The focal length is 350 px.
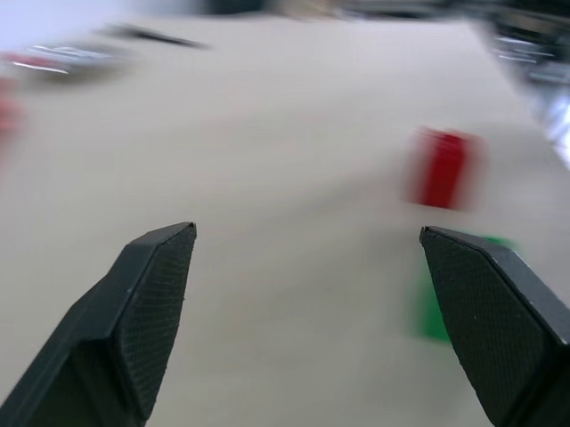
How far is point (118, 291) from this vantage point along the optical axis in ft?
0.207

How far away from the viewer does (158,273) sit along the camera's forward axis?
0.239 ft

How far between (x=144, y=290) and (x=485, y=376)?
7.0 cm

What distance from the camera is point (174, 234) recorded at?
0.084m

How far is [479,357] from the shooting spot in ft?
0.238

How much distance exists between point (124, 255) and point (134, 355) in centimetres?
2.0

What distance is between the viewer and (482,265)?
7.4 centimetres

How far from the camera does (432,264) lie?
0.096 metres

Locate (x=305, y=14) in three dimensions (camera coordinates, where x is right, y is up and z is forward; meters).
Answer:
(0.051, 0.490, 0.850)

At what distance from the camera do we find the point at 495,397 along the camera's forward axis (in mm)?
67

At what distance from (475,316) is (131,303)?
0.228 ft

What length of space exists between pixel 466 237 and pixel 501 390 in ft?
0.110

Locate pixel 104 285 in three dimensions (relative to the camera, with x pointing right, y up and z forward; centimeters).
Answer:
(-3.3, -1.3, 6.5)

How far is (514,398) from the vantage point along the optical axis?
0.207 ft

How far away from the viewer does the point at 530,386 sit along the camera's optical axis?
0.060 metres

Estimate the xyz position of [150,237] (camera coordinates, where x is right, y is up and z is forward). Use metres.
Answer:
(-0.032, -0.005, 0.082)

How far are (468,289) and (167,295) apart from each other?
0.067 m
